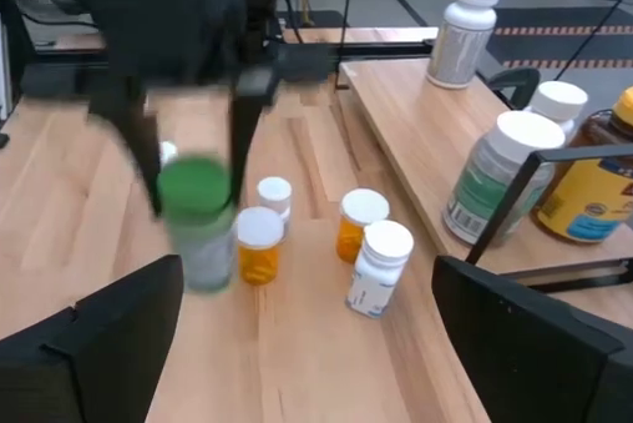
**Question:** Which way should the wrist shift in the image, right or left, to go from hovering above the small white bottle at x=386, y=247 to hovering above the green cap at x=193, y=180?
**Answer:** left

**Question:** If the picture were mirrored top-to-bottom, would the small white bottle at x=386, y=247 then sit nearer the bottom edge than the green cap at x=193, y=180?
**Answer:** no

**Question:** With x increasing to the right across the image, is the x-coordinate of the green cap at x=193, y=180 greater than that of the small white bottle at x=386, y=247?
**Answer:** no

